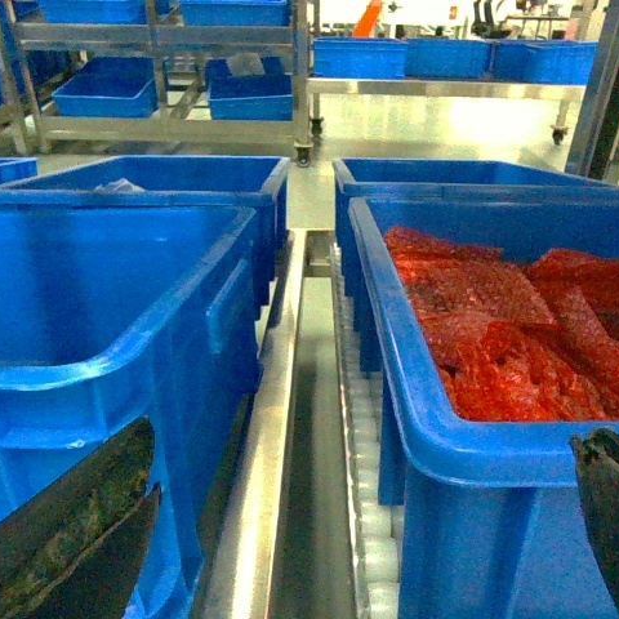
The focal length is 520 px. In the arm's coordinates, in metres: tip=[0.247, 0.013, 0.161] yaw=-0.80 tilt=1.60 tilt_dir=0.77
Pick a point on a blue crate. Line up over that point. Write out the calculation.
Blue crate: at (510, 450)
Where the gripper would land: below the image
Gap right in the image ≈ 0.053 m
Gap up in the image ≈ 0.046 m
Image right, in the arm's axes = (cos(yaw), sin(yaw)) = (cos(-0.80), sin(-0.80)) = (0.697, -0.717)
Image up, in the arm's axes = (-sin(yaw), cos(yaw)) = (0.717, 0.697)
Move = gap right × image right + gap up × image up = 0.053 × (0.697, -0.717) + 0.046 × (0.717, 0.697) = (0.070, -0.006) m
Target = tip + move = (0.247, 0.013) + (0.070, -0.006) = (0.317, 0.007) m
Length of the move = √(0.070² + (-0.006)²) = 0.070 m
Lined up before the move (within 0.02 m)? 0.070 ≥ 0.02, so no
